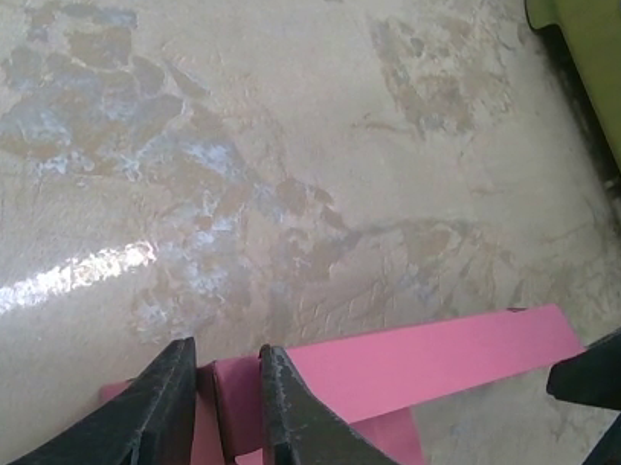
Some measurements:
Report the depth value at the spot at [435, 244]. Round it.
around 34 cm
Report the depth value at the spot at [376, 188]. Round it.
around 32 cm
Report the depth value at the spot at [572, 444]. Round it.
around 37 cm
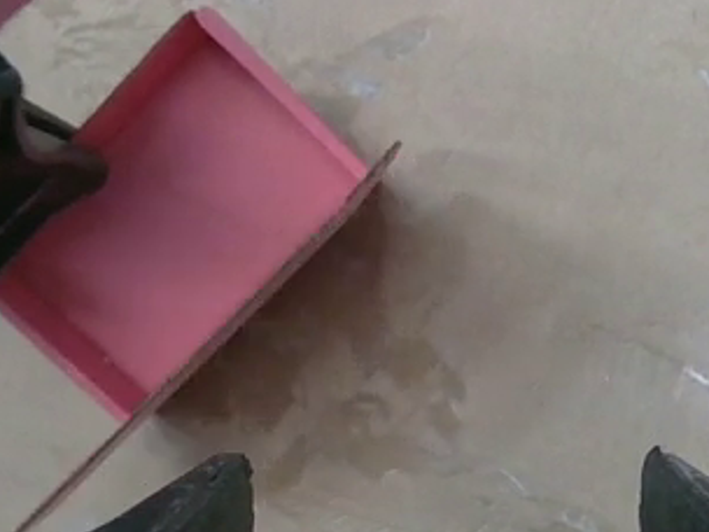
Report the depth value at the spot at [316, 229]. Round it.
around 32 cm
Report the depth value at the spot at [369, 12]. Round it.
around 37 cm
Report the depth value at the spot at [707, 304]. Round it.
around 28 cm
